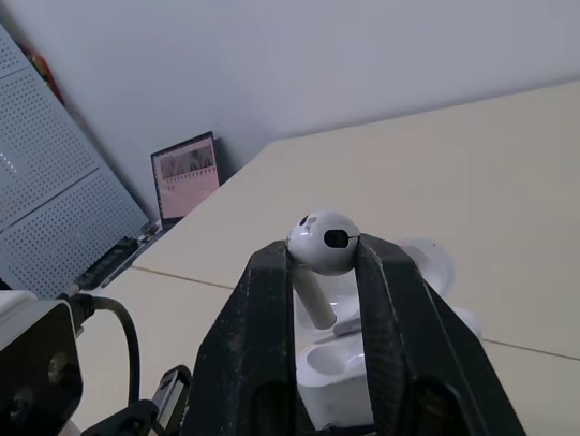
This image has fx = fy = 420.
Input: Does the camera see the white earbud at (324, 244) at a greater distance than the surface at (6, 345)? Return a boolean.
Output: false
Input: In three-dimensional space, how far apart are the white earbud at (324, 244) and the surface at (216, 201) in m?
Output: 0.701
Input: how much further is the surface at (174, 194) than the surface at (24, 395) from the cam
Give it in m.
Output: 1.039
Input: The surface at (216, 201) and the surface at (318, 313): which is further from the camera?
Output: surface at (216, 201)
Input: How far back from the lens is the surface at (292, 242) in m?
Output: 0.096
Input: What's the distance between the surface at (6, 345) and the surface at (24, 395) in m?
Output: 0.019
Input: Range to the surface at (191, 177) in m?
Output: 1.088
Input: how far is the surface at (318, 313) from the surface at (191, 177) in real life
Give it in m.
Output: 1.024
